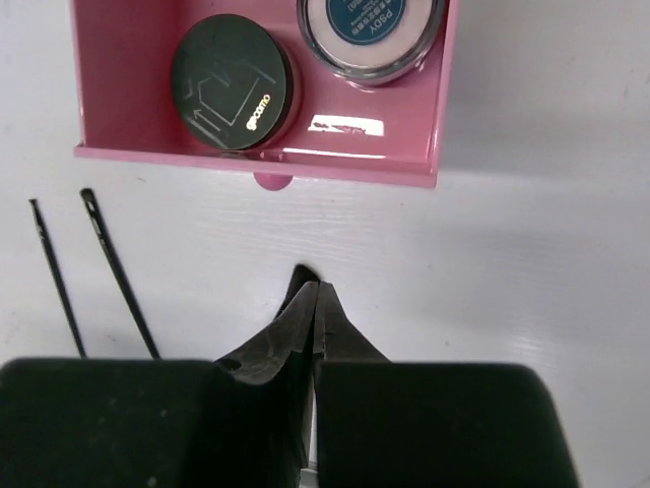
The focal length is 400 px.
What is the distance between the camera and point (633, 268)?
26.7 cm

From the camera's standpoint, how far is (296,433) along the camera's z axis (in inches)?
2.36

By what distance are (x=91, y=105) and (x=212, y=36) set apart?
0.203 ft

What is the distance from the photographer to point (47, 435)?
0.03 meters

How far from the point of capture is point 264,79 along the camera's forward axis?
0.18 m

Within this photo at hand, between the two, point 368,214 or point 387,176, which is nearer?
point 387,176

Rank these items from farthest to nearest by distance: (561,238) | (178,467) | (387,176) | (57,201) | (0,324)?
(0,324)
(57,201)
(561,238)
(387,176)
(178,467)

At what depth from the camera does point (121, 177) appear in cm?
34.2

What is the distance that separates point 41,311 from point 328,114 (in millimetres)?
371

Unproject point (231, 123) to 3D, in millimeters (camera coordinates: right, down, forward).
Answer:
(-49, -56, 189)

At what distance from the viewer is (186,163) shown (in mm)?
155

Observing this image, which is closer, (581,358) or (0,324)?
(581,358)

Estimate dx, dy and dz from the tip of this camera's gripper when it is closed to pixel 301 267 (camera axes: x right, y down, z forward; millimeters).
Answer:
(-20, 2, 169)

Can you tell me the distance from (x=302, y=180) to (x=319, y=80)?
0.364 feet

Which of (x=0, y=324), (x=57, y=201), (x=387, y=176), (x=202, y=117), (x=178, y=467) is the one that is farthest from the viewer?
(x=0, y=324)

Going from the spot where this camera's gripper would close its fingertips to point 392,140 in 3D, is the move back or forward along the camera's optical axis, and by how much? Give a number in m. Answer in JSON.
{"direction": "forward", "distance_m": 0.052}

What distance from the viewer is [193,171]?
1.067 ft

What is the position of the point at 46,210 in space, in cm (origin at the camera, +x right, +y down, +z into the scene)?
(-26.8, -2.8, 36.7)

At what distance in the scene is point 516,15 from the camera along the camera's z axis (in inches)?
9.96

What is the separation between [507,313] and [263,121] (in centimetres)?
22.1

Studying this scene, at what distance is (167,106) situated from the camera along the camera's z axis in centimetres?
20.8

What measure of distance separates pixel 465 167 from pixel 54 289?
1.286 ft

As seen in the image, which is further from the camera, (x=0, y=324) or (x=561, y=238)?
(x=0, y=324)

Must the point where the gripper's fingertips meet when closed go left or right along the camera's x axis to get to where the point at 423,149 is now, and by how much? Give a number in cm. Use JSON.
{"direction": "right", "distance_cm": 5.0}

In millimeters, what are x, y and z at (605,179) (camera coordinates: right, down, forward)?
(179, -41, 260)

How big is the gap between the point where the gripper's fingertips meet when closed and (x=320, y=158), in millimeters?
87

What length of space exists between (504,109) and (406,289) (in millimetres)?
144
